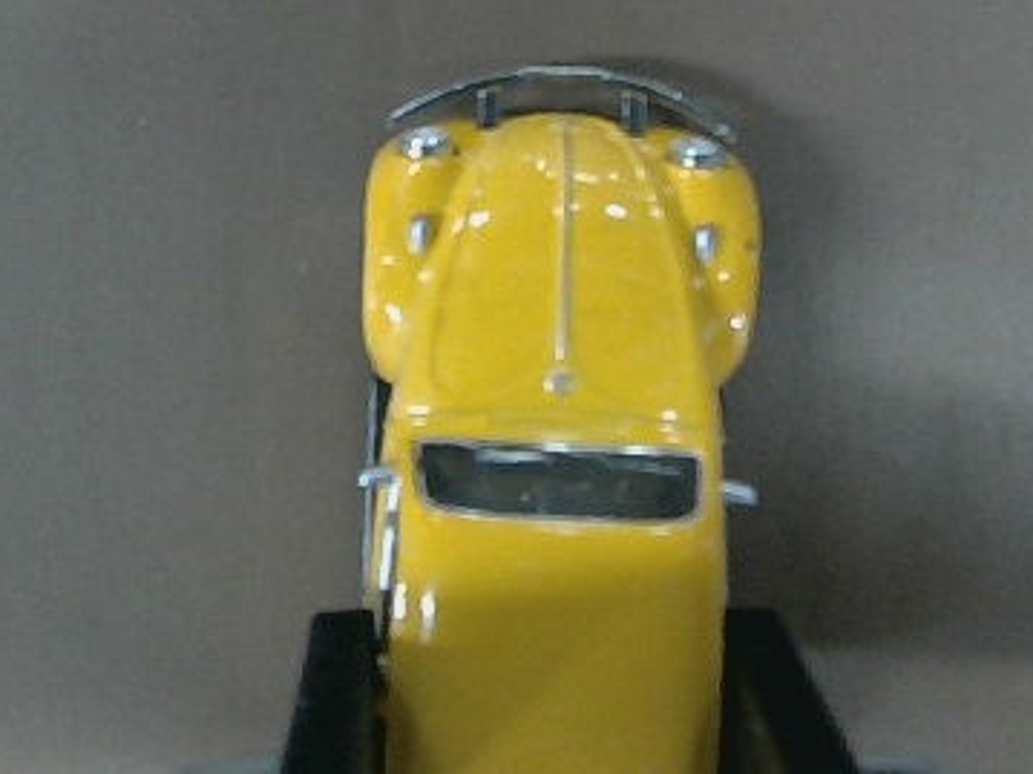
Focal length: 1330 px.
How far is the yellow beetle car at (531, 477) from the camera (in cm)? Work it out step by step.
Actual size ~ 4.0 cm
Opposite edges: (363, 477), (723, 477)
Size in the image = 723 - 363 = 360 px
Depth = focal length * actual size / size in the image = 1330 * 4.0 / 360 = 14.8 cm
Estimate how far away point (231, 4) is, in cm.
18.2
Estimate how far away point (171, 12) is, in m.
0.182
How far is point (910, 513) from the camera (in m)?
0.182
